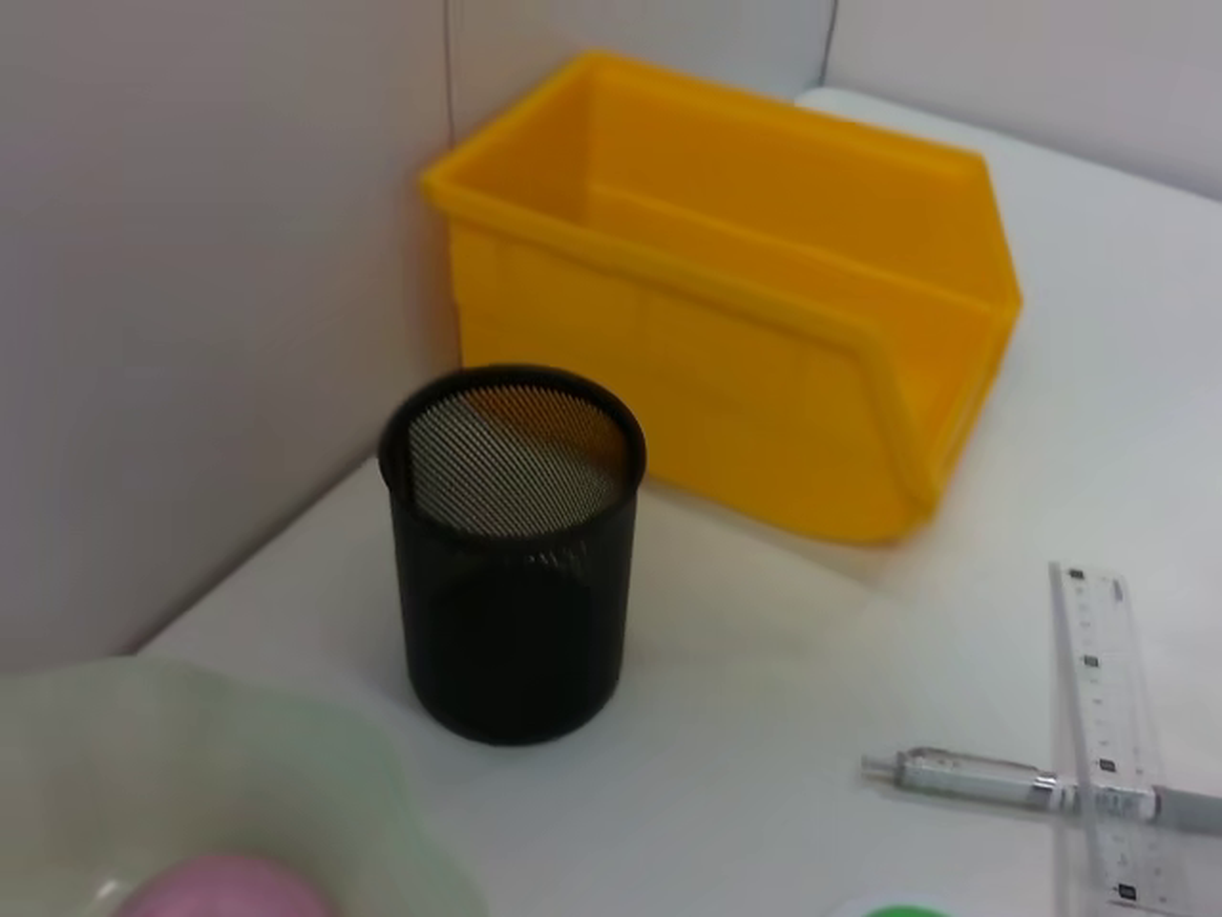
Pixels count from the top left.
Q: For my lab report, what is the width of the yellow bin at (608, 218)? Roughly is fine.
A: ~236 millimeters
Q: Which of the ruler at (1135, 858) or the yellow bin at (608, 218) is the shorter distance from the camera?
A: the ruler
